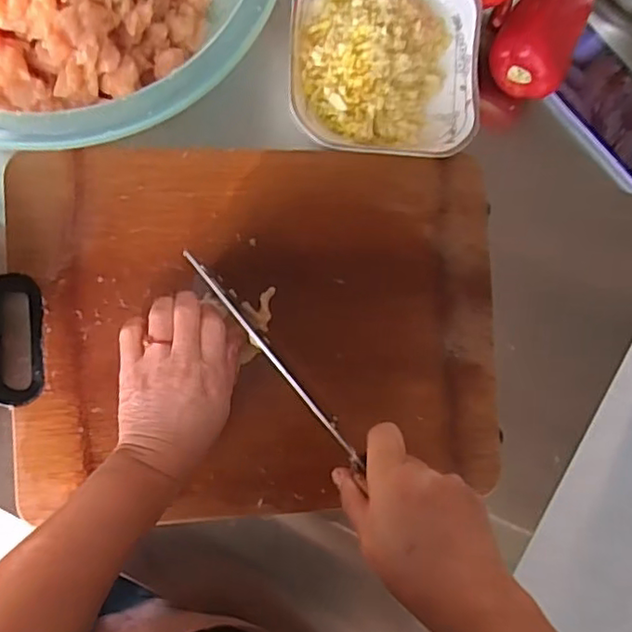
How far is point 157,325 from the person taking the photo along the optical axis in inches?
16.28

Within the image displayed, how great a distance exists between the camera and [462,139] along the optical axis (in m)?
0.52

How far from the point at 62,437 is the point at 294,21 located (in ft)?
1.22

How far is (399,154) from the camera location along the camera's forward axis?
514 mm

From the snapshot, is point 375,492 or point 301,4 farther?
point 301,4

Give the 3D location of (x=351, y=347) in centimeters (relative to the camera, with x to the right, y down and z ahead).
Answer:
(2.8, 2.6, 49.7)

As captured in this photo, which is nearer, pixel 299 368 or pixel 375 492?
pixel 375 492

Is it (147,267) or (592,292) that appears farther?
(592,292)

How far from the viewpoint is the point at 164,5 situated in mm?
474

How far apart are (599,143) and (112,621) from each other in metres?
0.60

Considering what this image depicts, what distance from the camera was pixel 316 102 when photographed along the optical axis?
505mm

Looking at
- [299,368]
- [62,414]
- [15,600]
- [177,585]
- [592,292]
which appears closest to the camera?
[15,600]

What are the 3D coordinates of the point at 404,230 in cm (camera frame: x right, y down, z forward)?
(7.2, -6.9, 51.4)

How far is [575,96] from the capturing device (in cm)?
59.2

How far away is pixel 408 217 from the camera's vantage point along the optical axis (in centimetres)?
51.7

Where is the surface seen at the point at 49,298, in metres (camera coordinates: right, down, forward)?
(-0.202, -0.013, 0.440)

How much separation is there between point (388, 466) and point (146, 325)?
196 mm

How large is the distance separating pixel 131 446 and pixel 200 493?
79mm

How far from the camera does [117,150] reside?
0.47 m

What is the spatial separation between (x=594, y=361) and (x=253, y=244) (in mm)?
352

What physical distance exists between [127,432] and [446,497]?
22.1cm

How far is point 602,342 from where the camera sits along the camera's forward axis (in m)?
0.60

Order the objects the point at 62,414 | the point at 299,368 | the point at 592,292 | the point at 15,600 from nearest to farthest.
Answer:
the point at 15,600 → the point at 62,414 → the point at 299,368 → the point at 592,292
